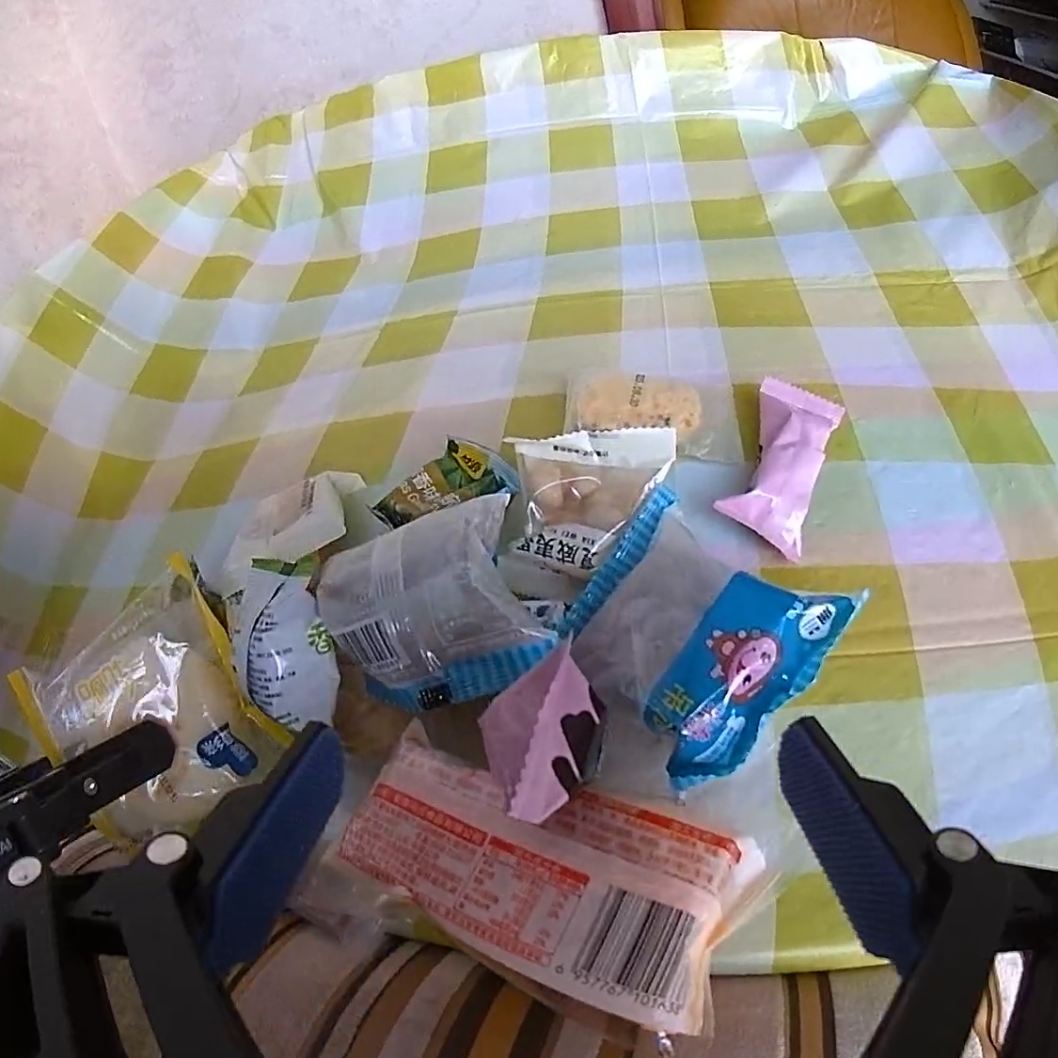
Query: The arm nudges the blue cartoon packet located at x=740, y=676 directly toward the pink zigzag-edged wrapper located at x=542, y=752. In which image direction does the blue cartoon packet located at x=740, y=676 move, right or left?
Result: left
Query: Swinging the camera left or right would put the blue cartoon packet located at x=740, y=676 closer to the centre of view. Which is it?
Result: right
